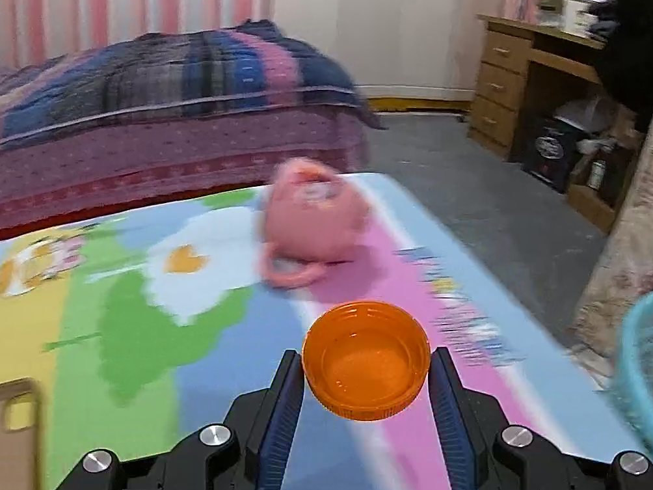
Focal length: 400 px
| grip width for the pink piggy bank | 3 inches. |
